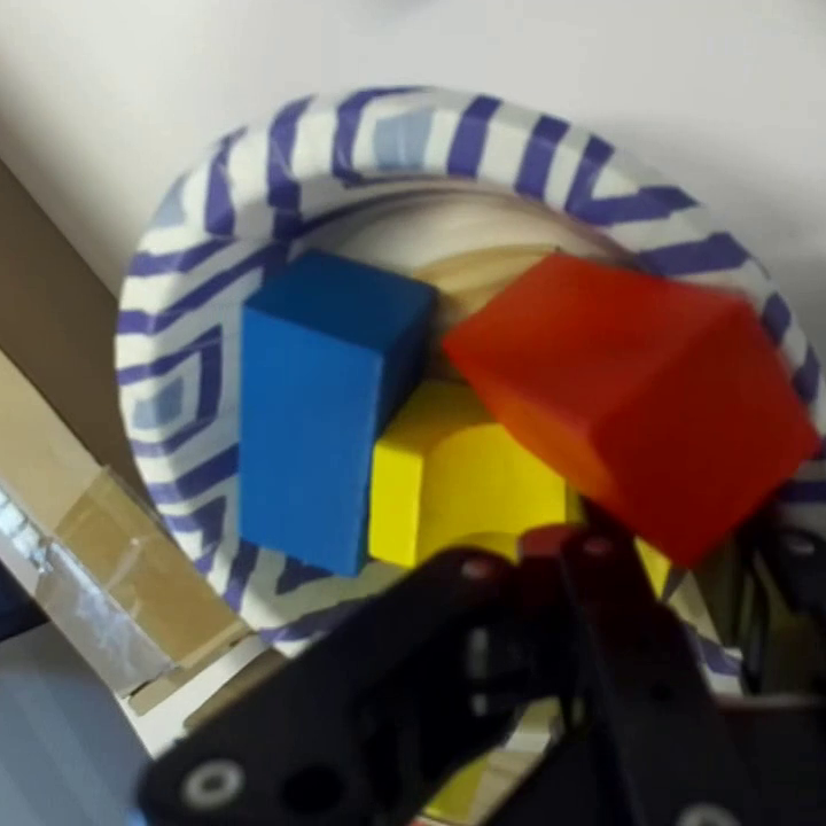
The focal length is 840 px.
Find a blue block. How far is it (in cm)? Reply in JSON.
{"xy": [309, 431], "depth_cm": 15.2}
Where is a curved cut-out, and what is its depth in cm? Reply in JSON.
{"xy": [488, 488], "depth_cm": 15.2}
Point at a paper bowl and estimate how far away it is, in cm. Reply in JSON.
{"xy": [394, 138], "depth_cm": 11.3}
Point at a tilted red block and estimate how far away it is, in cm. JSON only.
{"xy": [704, 425], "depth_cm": 11.6}
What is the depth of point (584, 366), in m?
0.119
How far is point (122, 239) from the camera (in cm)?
26.6
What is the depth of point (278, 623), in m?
0.178
